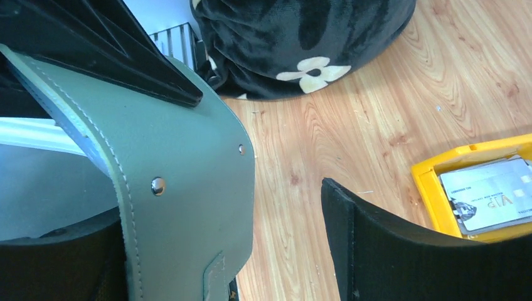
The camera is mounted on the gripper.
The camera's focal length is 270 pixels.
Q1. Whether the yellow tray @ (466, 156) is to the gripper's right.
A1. Yes.

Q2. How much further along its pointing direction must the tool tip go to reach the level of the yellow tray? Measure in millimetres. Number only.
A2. 121

